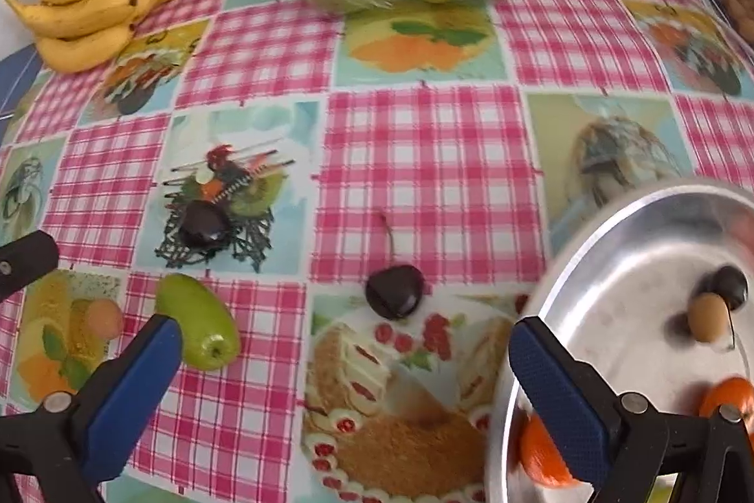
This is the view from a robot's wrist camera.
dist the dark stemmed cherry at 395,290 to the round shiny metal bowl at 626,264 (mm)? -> Measured point to point, the dark stemmed cherry at 395,290 and the round shiny metal bowl at 626,264 are 124 mm apart.
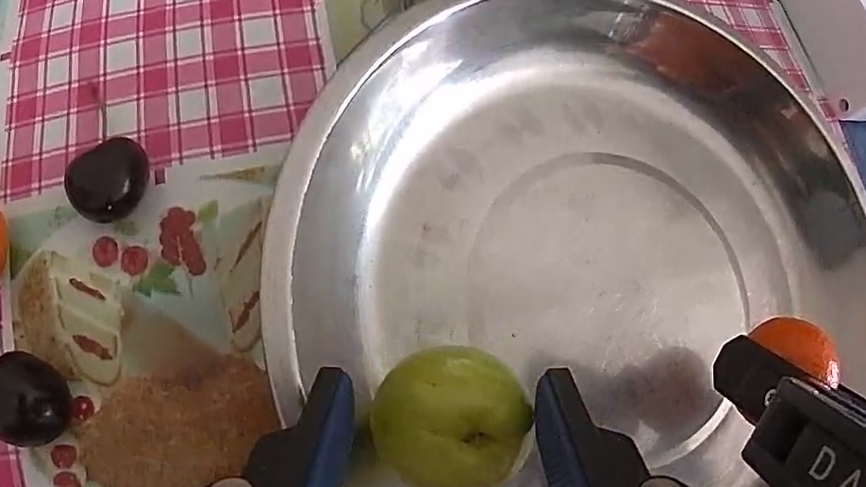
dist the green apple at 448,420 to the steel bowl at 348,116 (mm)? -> Measured point to point, the green apple at 448,420 and the steel bowl at 348,116 are 87 mm apart.
